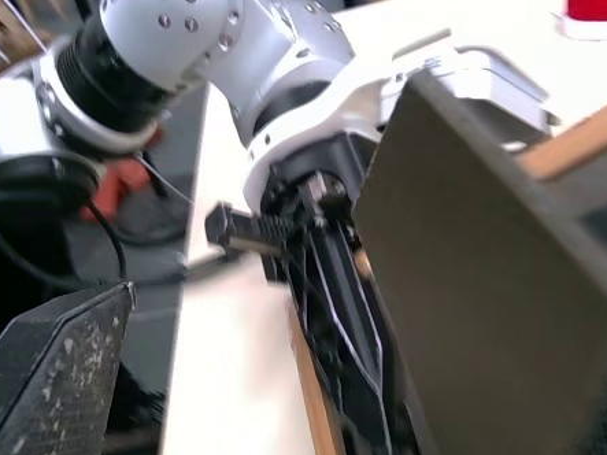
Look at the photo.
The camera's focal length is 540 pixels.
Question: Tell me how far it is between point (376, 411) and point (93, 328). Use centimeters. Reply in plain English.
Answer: Point (93, 328) lies at a distance from point (376, 411) of about 8.0 centimeters.

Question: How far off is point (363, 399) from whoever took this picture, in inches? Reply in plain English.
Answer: Seen from the camera, point (363, 399) lies at a depth of 5.5 inches.

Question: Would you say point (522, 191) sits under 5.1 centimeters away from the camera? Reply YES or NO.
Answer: NO

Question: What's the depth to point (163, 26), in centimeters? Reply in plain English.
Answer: Point (163, 26) sits 22.1 centimeters from the camera.

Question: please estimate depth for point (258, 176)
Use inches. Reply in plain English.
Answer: Seen from the camera, point (258, 176) lies at a depth of 8.4 inches.

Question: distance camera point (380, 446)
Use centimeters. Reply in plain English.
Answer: From the viewpoint of this photo, point (380, 446) is 13.1 centimeters away.

